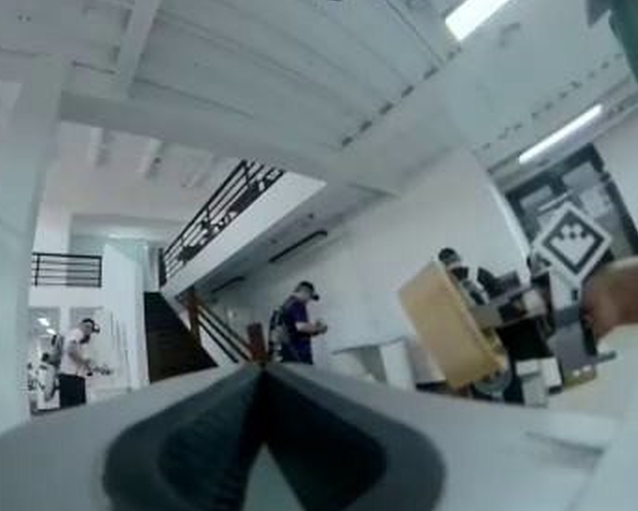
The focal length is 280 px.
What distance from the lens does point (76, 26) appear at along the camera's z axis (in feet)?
2.61

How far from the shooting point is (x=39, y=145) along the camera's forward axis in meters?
0.76

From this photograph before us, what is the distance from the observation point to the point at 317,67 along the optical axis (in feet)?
5.39

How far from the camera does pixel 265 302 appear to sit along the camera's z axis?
5077mm

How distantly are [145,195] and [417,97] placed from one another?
6904 mm

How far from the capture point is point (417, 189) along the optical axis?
3514 millimetres

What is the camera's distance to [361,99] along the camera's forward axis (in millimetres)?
2061

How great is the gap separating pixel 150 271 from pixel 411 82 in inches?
269.19

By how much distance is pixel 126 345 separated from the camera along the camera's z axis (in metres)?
2.60

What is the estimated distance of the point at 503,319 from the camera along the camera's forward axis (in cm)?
29.8

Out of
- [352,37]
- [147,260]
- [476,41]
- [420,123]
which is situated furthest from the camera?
[147,260]

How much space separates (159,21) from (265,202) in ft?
7.98

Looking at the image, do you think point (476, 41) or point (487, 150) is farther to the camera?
point (487, 150)

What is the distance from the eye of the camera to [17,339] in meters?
0.58

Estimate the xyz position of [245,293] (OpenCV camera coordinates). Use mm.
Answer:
(-1453, 779, 5442)

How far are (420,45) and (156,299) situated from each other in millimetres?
6209

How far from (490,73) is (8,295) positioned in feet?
11.54

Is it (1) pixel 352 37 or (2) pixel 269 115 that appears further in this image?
(2) pixel 269 115

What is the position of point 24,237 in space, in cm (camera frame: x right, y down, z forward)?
(-105.2, -4.4, 66.5)

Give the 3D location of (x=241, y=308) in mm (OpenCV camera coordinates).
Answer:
(-1541, 1095, 5489)

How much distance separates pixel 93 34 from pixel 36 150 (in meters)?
0.74

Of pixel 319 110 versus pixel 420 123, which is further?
pixel 420 123

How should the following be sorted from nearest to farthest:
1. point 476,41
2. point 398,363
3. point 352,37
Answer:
1. point 352,37
2. point 476,41
3. point 398,363
